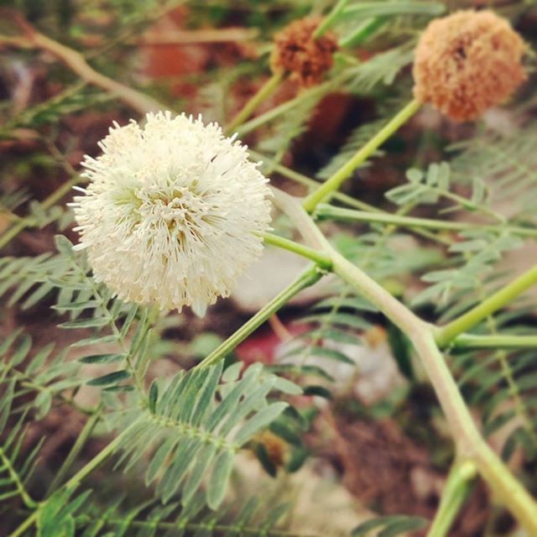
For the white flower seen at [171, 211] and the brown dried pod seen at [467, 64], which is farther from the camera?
Of the white flower seen at [171, 211] and the brown dried pod seen at [467, 64], the more remote from the camera is the brown dried pod.
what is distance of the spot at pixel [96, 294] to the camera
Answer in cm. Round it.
In this image, the depth of the spot at pixel [96, 294] is roughly 11 cm.
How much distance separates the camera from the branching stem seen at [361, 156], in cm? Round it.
As far as I can tell, the branching stem seen at [361, 156] is 13 cm from the camera.
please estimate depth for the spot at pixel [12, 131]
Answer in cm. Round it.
The distance between the lens and the spot at pixel [12, 131] is 15 cm.
